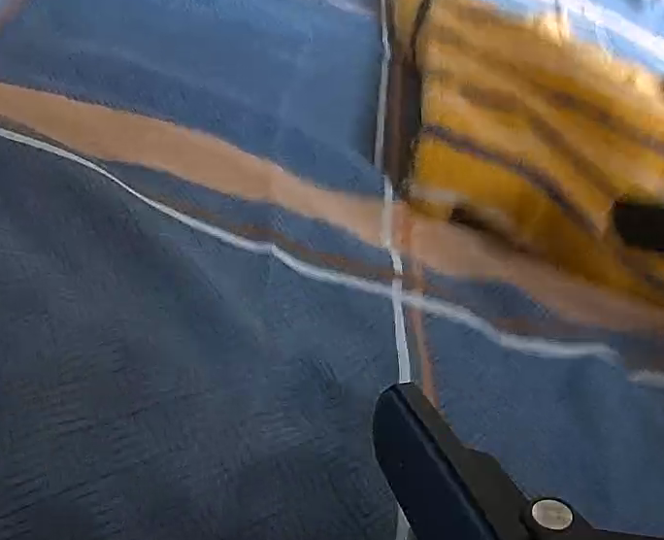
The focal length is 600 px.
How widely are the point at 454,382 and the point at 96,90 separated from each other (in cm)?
16.3

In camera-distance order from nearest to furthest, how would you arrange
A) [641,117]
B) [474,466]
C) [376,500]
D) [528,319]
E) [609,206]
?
[474,466] < [376,500] < [528,319] < [609,206] < [641,117]

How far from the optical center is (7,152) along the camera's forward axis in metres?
0.166

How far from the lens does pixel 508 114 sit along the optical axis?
23.4 cm

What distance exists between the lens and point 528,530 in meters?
0.077

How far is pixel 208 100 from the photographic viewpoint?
0.222m

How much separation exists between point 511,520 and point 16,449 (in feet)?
0.318

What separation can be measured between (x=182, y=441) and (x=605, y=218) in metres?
0.183

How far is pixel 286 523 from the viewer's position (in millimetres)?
124

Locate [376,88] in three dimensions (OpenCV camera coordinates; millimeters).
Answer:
(24, -85, 277)

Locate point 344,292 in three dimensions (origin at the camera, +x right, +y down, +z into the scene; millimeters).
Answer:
(4, 7, 179)

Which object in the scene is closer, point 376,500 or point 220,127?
point 376,500

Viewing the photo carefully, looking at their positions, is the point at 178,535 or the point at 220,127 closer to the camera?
the point at 178,535

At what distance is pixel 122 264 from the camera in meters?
0.154

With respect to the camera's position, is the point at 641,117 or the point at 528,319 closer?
the point at 528,319

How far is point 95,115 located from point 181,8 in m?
0.104

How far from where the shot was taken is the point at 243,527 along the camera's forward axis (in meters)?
0.119

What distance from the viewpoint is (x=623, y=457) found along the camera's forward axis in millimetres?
174

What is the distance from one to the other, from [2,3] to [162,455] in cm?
22.8

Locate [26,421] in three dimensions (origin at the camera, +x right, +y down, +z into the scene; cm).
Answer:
(-6.4, 3.4, 11.4)

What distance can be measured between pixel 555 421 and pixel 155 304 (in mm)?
126

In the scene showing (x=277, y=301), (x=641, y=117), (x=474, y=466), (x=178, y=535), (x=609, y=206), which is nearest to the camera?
(x=474, y=466)

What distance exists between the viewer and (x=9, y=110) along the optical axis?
0.596ft
